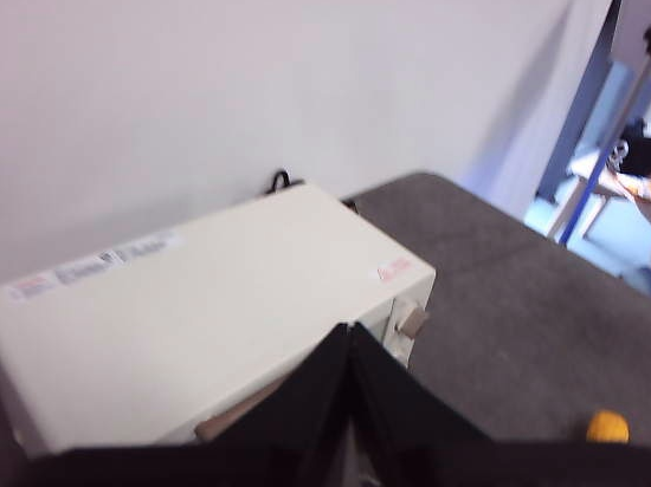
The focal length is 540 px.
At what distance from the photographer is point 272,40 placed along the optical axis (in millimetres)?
709

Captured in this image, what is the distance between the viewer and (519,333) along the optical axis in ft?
2.57

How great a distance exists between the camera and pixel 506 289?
2.821 feet

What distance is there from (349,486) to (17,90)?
521 mm

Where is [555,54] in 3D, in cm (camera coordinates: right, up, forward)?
(56.6, 46.5, 129.6)

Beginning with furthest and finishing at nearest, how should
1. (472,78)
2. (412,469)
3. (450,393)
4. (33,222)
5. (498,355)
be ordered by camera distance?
(472,78) > (498,355) > (450,393) > (33,222) > (412,469)

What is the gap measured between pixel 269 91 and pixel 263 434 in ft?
2.35

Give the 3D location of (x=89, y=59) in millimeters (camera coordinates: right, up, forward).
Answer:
(-244, 191, 566)

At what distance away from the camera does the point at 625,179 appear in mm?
1864

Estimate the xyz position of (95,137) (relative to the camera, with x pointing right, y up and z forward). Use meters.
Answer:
(-0.260, 0.120, 0.621)

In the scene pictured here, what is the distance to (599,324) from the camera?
817mm

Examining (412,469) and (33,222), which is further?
(33,222)

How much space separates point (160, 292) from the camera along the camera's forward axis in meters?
0.47

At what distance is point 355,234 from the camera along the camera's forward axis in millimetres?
575

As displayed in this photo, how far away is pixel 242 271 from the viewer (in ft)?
1.66

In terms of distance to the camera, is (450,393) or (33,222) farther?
(450,393)

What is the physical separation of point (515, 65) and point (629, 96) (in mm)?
257

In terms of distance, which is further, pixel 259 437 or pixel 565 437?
pixel 565 437

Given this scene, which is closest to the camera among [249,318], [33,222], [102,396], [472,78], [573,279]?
[102,396]

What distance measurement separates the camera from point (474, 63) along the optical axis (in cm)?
106.9

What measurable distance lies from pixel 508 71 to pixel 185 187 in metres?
0.80

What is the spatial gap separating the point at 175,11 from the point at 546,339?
0.66 m

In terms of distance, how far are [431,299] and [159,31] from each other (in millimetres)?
522
